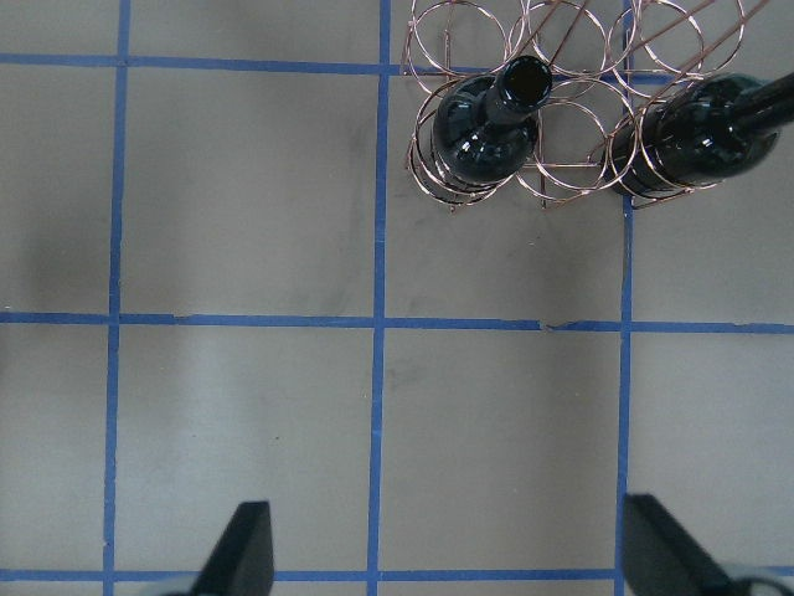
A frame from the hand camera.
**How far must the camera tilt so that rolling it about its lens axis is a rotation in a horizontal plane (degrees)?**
2

